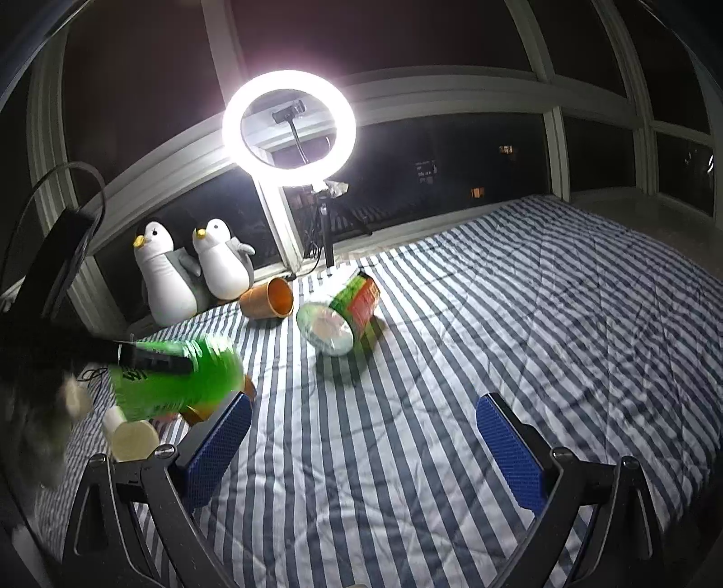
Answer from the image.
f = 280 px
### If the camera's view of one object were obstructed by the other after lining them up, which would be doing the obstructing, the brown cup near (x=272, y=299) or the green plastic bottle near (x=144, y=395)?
the green plastic bottle

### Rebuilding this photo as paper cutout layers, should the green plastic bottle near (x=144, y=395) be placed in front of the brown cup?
yes

